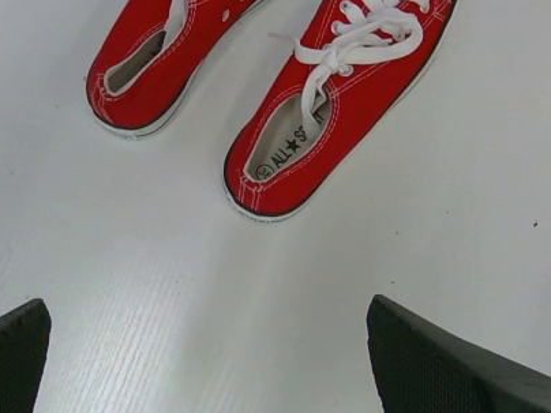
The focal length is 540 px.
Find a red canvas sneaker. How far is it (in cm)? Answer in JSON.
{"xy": [370, 41], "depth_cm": 33.8}
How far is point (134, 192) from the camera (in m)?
0.38
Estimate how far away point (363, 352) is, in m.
0.36
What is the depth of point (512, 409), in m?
0.08
